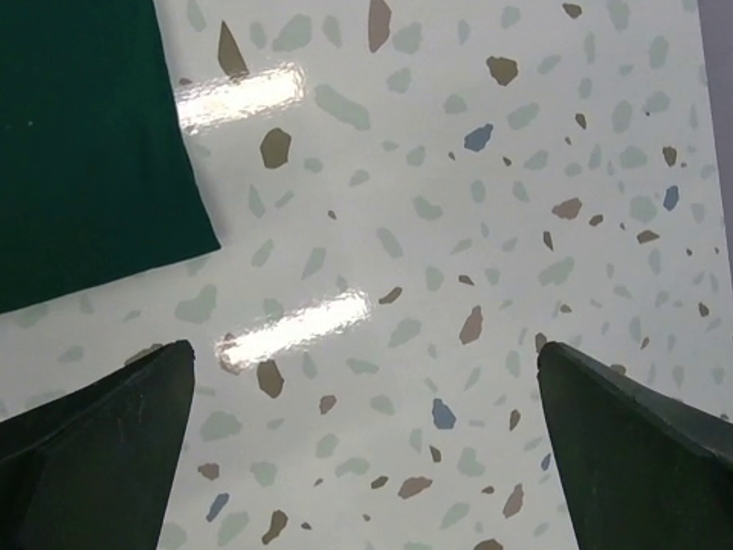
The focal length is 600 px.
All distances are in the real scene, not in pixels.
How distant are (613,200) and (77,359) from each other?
306mm

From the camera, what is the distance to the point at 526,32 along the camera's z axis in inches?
12.82

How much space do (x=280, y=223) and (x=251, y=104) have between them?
2.22 inches

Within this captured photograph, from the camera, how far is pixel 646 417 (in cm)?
9.4

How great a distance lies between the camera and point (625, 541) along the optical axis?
100 millimetres

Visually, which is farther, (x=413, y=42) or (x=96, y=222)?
(x=413, y=42)

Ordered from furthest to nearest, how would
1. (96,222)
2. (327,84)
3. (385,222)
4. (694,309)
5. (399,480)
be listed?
(694,309)
(399,480)
(385,222)
(327,84)
(96,222)

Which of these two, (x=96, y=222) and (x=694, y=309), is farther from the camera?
(x=694, y=309)

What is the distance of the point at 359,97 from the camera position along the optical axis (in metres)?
0.297

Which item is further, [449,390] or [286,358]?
[449,390]

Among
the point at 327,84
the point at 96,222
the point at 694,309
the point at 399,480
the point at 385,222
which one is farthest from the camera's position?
the point at 694,309

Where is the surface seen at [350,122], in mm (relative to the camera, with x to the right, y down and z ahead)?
(-8, -75, 297)

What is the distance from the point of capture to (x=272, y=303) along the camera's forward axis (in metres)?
0.295

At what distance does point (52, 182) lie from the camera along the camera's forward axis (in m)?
0.251

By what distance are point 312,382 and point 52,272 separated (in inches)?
5.15

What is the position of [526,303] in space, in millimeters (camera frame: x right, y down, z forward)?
(93, 16, 349)

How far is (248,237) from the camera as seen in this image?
0.286 m

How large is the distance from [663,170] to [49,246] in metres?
0.346

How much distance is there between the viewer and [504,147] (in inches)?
13.00

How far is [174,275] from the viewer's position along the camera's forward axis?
276 mm

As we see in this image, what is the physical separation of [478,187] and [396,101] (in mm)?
65

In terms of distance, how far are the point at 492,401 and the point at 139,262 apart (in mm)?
209

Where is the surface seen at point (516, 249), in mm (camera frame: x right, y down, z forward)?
(86, -14, 342)
